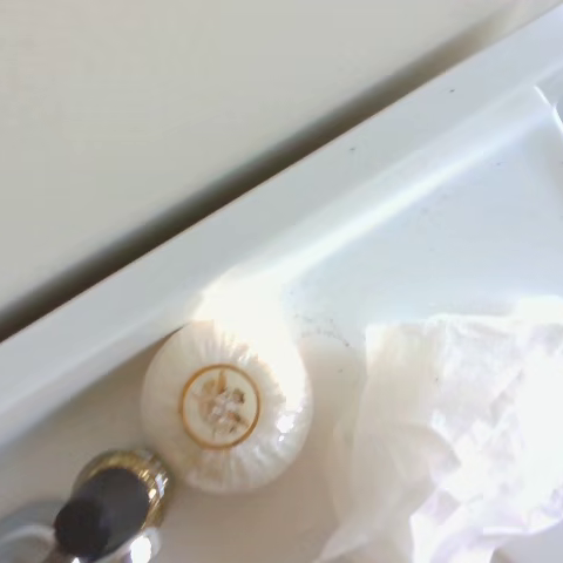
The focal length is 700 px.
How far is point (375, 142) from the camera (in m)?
0.224
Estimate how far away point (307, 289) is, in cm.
28.0
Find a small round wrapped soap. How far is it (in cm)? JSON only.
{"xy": [228, 405], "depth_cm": 24.7}
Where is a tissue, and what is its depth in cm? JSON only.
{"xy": [472, 435], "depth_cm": 23.7}
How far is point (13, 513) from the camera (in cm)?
27.3
